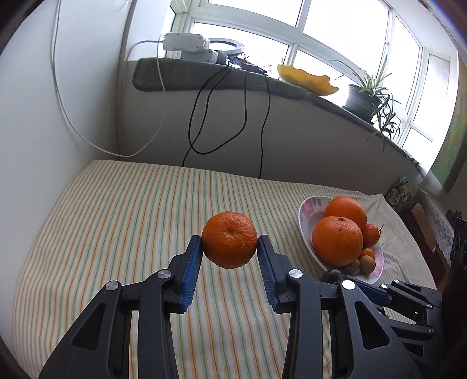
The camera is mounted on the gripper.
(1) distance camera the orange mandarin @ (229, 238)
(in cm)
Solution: 10.5
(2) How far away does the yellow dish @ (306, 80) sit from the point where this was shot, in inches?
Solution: 14.4
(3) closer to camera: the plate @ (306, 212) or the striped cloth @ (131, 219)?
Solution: striped cloth
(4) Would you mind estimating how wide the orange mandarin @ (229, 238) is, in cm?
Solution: 3.5
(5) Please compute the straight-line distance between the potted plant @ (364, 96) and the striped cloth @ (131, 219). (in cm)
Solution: 72.7
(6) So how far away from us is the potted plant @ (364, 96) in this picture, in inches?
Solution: 16.4
